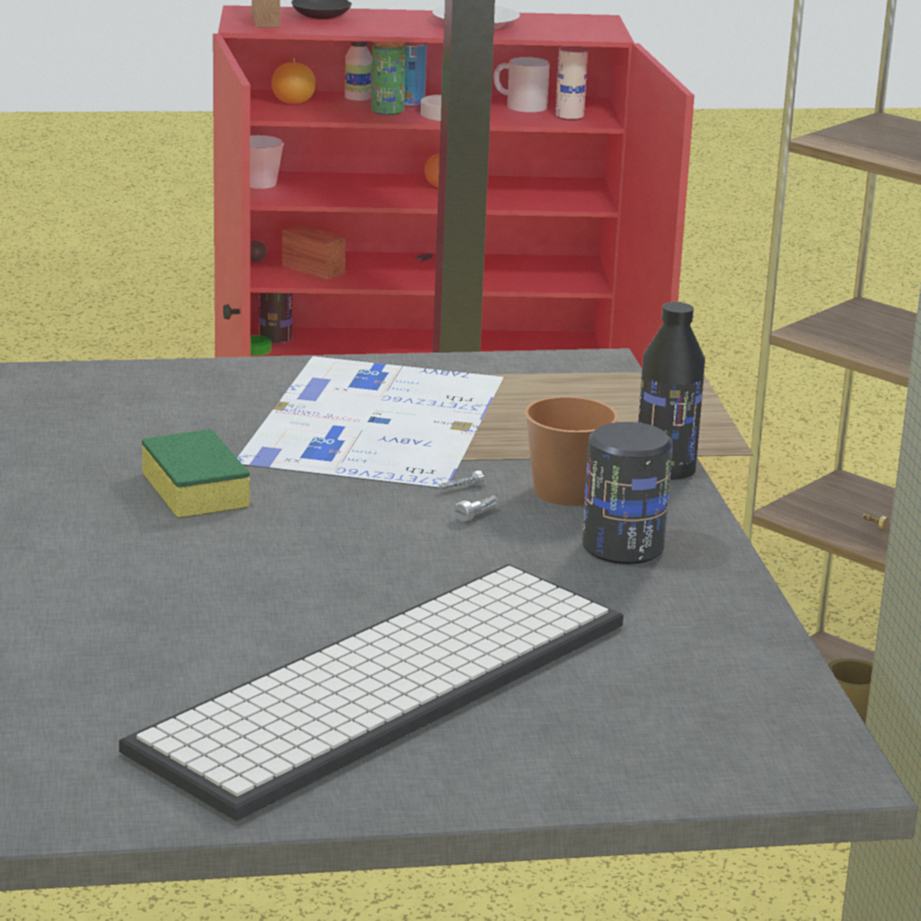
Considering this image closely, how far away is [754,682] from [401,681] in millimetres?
289

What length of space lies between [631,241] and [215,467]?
2206 mm

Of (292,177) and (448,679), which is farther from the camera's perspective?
(292,177)

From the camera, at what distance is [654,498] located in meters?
1.984

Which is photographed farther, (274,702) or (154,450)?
(154,450)

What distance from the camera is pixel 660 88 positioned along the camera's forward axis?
12.923 feet

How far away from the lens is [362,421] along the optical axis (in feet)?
7.489

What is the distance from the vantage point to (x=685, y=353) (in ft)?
7.000

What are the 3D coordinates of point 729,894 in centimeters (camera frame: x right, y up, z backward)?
(36.6, -59.1, -306.9)

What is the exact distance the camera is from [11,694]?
69.11 inches

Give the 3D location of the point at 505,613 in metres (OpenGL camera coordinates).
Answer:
(0.037, -0.127, -1.874)

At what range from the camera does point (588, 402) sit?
7.043ft

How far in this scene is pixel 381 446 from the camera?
222.6 centimetres

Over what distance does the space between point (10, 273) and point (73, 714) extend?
3699 mm

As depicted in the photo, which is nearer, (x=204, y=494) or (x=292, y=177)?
(x=204, y=494)

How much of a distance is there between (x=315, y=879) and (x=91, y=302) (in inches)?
92.63

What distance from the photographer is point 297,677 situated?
5.793 ft
